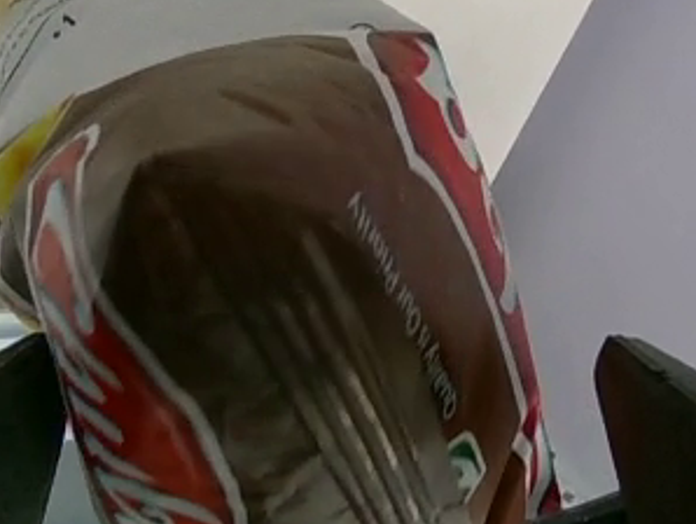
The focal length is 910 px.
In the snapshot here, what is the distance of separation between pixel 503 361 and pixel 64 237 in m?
0.07

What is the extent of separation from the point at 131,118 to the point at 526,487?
0.281 feet

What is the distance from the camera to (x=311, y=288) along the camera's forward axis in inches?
4.34

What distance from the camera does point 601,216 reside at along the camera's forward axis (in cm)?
79.8

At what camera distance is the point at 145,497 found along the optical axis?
0.387 ft

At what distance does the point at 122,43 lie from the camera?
0.439 feet

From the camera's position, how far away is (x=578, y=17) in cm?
71.2

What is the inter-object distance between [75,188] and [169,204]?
13mm

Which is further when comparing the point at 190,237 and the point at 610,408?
the point at 610,408

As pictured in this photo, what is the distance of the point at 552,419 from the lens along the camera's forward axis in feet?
2.69

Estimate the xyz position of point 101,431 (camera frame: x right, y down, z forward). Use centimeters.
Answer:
(-3.1, 2.1, 11.5)

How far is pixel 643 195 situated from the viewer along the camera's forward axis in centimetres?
78.1

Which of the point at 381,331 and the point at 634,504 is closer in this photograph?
the point at 381,331

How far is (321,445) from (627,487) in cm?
5.3

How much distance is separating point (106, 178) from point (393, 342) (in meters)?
0.04

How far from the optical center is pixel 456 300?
126 mm

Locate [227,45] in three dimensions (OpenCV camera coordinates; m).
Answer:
(-0.017, -0.030, 0.125)

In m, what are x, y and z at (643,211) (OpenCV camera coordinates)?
(0.254, -0.043, 0.781)

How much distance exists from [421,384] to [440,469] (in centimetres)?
1.3

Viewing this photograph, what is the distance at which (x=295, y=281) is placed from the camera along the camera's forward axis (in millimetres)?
109
